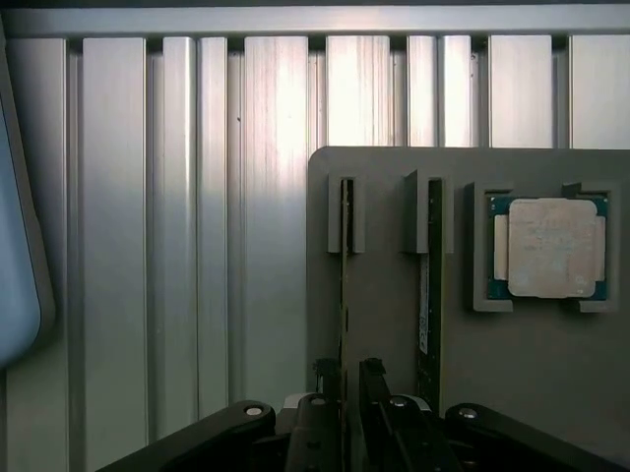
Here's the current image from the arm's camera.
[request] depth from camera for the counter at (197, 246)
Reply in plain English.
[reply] The camera sees the counter at (197, 246) at a depth of 189 mm.
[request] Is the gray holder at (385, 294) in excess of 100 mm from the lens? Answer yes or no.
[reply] Yes
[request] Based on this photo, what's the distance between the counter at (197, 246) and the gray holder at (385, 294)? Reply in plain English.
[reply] The gray holder at (385, 294) lies at a distance from the counter at (197, 246) of about 93 mm.
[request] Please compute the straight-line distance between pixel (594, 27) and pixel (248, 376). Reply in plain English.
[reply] The direct distance between pixel (594, 27) and pixel (248, 376) works out to 239 mm.
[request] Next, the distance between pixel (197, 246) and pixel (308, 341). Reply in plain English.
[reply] Going straight from pixel (197, 246) to pixel (308, 341) covers 71 mm.
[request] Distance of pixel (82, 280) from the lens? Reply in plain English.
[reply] In camera coordinates, pixel (82, 280) has a depth of 188 mm.
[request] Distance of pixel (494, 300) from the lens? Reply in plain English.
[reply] Seen from the camera, pixel (494, 300) lies at a depth of 168 mm.
